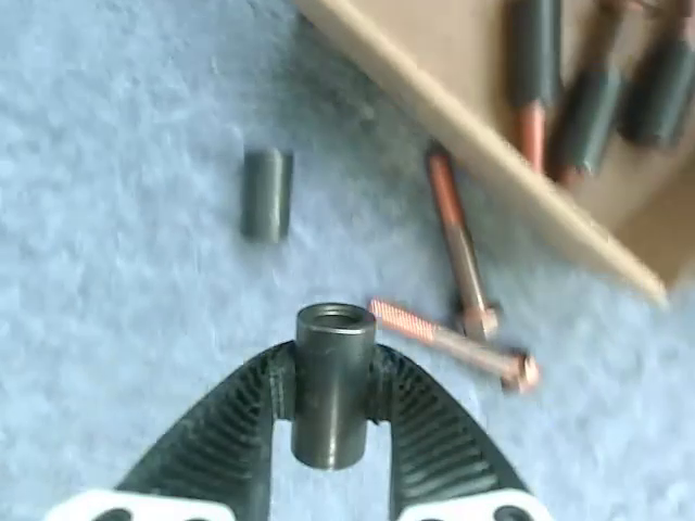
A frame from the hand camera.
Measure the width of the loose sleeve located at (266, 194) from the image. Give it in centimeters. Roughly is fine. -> 2 cm.
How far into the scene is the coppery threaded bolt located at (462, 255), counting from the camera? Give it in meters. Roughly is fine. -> 0.19 m.
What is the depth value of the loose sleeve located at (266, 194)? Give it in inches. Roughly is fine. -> 7 in.
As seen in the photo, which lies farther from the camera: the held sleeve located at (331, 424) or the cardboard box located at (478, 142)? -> The cardboard box.
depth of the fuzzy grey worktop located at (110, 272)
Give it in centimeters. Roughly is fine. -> 20 cm.
